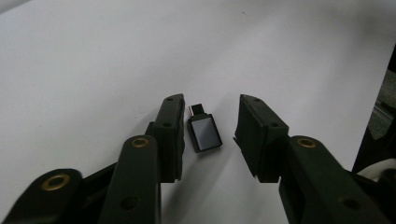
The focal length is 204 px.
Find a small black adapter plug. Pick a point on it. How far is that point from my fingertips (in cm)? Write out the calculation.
Where the fingertips would meet: pixel (215, 115), depth: about 11.2 cm
Small black adapter plug: pixel (203, 134), depth: about 10.9 cm
Ahead = object depth - fingertip depth = 10.9 - 11.2 = -0.3 cm
Right of the fingertips: about -0.7 cm
Down from the fingertips: about 1.0 cm
Total distance = sqrt(ahead^2 + right^2 + down^2) = sqrt((-0.3)^2 + (-0.7)^2 + 1.0^2) = 1.3 cm
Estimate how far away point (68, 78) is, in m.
0.11
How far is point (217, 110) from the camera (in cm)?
12.4
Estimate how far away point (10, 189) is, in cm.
8.9
